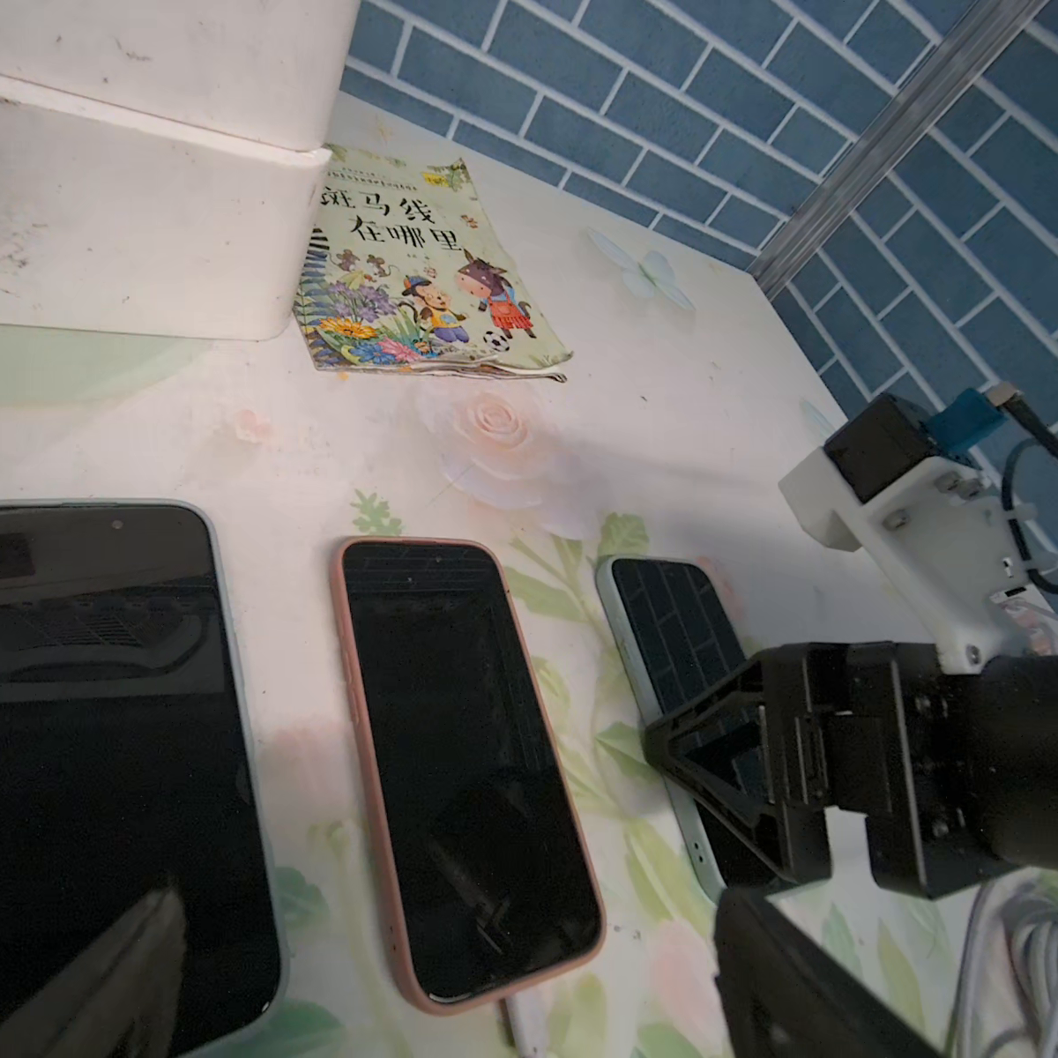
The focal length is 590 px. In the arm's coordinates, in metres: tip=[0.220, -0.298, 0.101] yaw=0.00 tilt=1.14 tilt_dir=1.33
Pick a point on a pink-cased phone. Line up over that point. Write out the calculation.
Pink-cased phone: pixel (406, 975)
Spot straight below the gripper: (294, 950)
Offset right in the picture ≈ 0.031 m
Offset up in the picture ≈ -0.005 m
Picture right, in the arm's axes = (cos(yaw), sin(yaw)) = (cos(0.00), sin(0.00)) = (1.000, 0.000)
Picture up, in the arm's axes = (-sin(yaw), cos(yaw)) = (0.000, 1.000)
Move = offset right × picture right + offset up × picture up = 0.031 × (1.000, 0.000) + (-0.005) × (0.000, 1.000) = (0.031, -0.005) m
New position = tip + move = (0.220, -0.298) + (0.031, -0.005) = (0.251, -0.303) m
Length of the move = √(0.031² + (-0.005)²) = 0.031 m
Lined up already (within 0.02 m)? 0.031 ≥ 0.02, so no
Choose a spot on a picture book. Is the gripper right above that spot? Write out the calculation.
Picture book: pixel (411, 292)
Spot straight below the gripper: (294, 950)
Offset right in the picture ≈ 0.022 m
Offset up in the picture ≈ 0.301 m
Picture right, in the arm's axes = (cos(yaw), sin(yaw)) = (cos(0.00), sin(0.00)) = (1.000, 0.000)
Picture up, in the arm's axes = (-sin(yaw), cos(yaw)) = (0.000, 1.000)
Move = offset right × picture right + offset up × picture up = 0.022 × (1.000, 0.000) + 0.301 × (0.000, 1.000) = (0.022, 0.301) m
New position = tip + move = (0.220, -0.298) + (0.022, 0.301) = (0.242, 0.003) m
Length of the move = √(0.022² + 0.301²) = 0.302 m
Lined up (within 0.02 m)? 0.302 ≥ 0.02, so no
